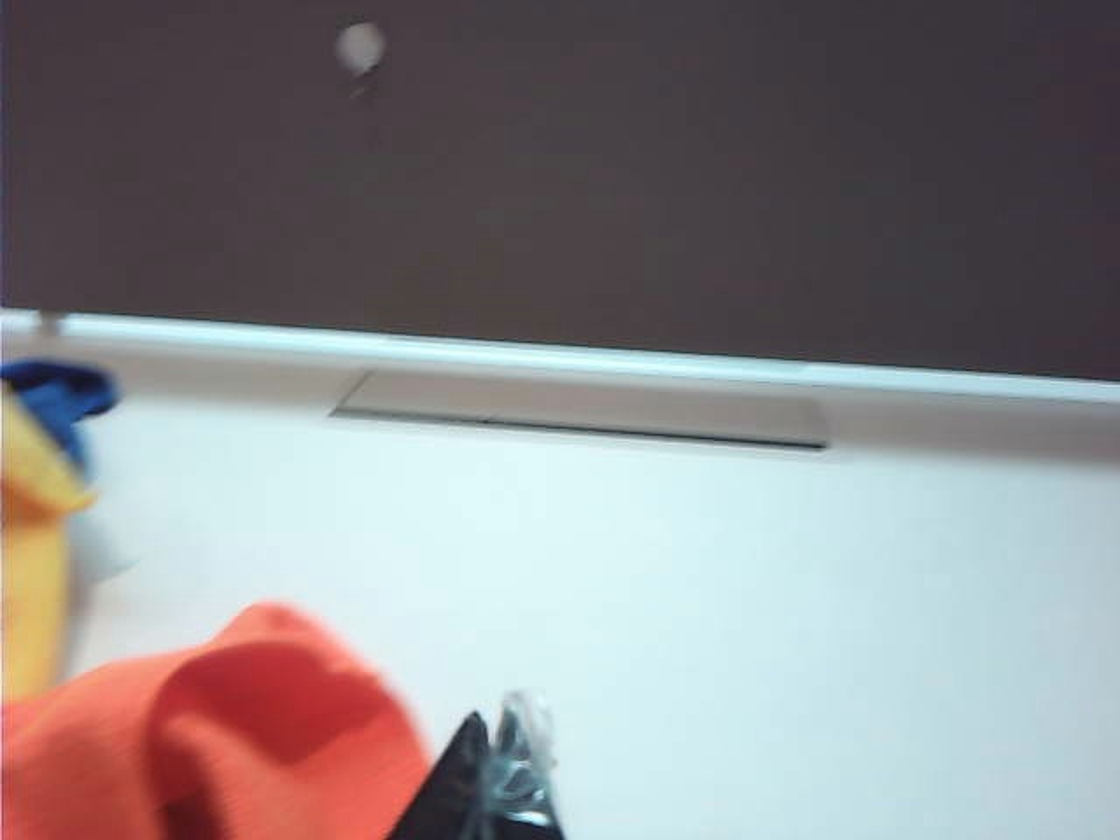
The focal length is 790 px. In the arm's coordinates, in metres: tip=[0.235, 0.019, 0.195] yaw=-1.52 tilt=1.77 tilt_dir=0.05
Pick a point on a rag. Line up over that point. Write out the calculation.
Rag: at (32, 560)
Where the gripper would land: below the picture
Gap right in the picture ≈ -0.233 m
Gap up in the picture ≈ 0.234 m
Picture right, in the arm's axes = (cos(yaw), sin(yaw)) = (cos(-1.52), sin(-1.52)) = (0.051, -0.999)
Picture up, in the arm's axes = (-sin(yaw), cos(yaw)) = (0.999, 0.051)
Move = gap right × picture right + gap up × picture up = -0.233 × (0.051, -0.999) + 0.234 × (0.999, 0.051) = (0.222, 0.245) m
New position = tip + move = (0.235, 0.019) + (0.222, 0.245) = (0.457, 0.264) m
Distance to move = √(0.222² + 0.245²) = 0.331 m
Lined up to begin with (within 0.02 m)? 0.331 ≥ 0.02, so no
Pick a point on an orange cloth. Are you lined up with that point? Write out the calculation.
Orange cloth: at (210, 734)
Where the gripper would land: below the picture
Gap right in the picture ≈ -0.101 m
Gap up in the picture ≈ 0.120 m
Picture right, in the arm's axes = (cos(yaw), sin(yaw)) = (cos(-1.52), sin(-1.52)) = (0.051, -0.999)
Picture up, in the arm's axes = (-sin(yaw), cos(yaw)) = (0.999, 0.051)
Move = gap right × picture right + gap up × picture up = -0.101 × (0.051, -0.999) + 0.120 × (0.999, 0.051) = (0.115, 0.107) m
New position = tip + move = (0.235, 0.019) + (0.115, 0.107) = (0.350, 0.126) m
Distance to move = √(0.115² + 0.107²) = 0.157 m
Lined up (within 0.02 m)? 0.157 ≥ 0.02, so no
